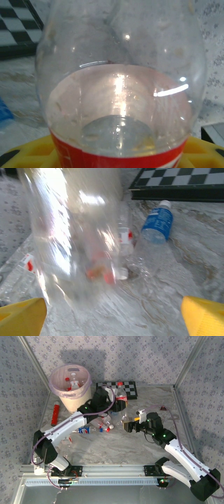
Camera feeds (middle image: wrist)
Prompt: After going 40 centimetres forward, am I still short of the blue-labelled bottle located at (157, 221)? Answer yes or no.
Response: no

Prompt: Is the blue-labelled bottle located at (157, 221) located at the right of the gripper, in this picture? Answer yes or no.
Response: yes

